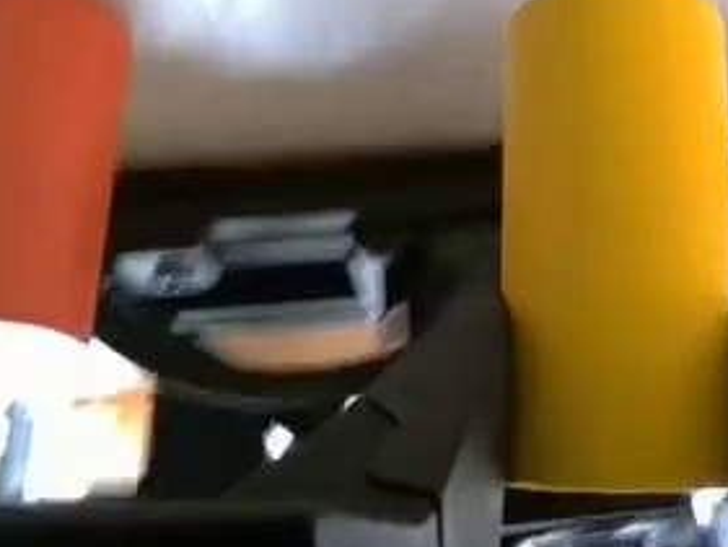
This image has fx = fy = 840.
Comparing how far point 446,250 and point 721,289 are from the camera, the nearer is point 721,289.
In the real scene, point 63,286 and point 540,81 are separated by 82 mm, point to point.
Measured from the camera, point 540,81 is 96 mm away.
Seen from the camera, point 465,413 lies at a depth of 73 mm.
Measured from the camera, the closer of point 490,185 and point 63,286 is point 63,286.
